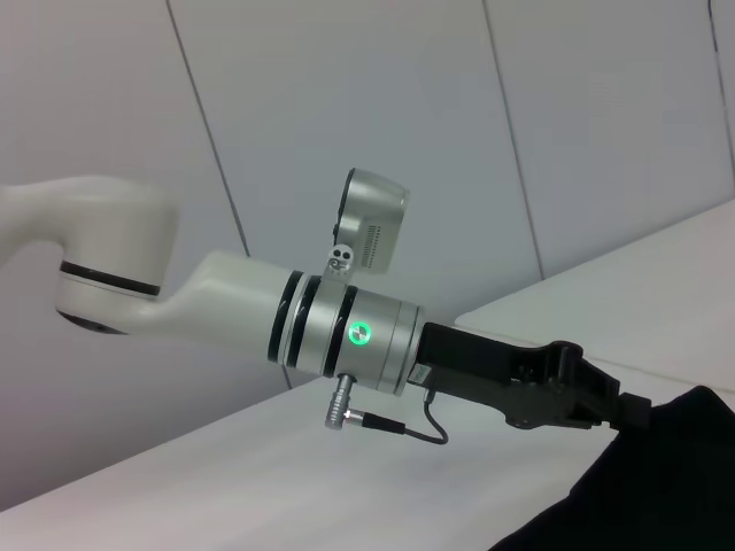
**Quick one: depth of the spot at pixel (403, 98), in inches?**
About 35.7 inches from the camera.

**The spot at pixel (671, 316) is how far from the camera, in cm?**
Looks like 73.8 centimetres.

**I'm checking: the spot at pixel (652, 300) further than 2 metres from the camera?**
No

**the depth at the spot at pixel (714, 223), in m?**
It's 1.048 metres away.

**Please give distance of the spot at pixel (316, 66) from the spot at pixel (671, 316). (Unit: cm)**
The distance is about 50.3 centimetres.

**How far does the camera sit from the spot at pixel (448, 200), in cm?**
95.4 centimetres or so.

